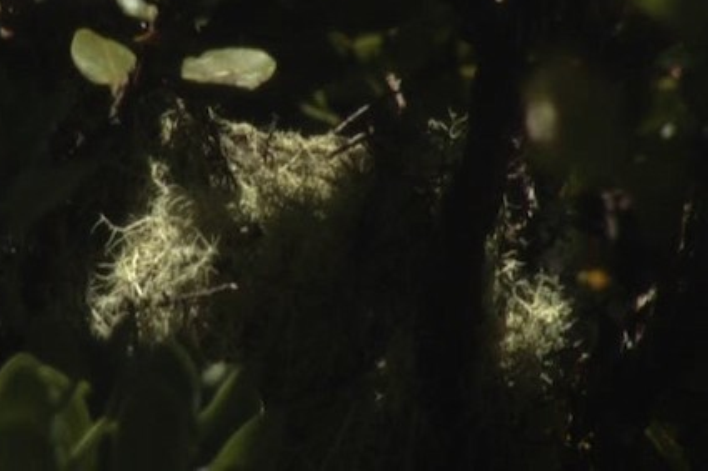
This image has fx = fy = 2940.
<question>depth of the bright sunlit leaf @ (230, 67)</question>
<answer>116.3 centimeters</answer>
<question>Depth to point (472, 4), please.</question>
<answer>119.2 centimeters</answer>
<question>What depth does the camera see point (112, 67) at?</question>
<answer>114.8 centimeters</answer>
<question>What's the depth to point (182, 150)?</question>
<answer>125.9 centimeters</answer>
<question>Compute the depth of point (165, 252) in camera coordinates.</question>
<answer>122.9 centimeters</answer>
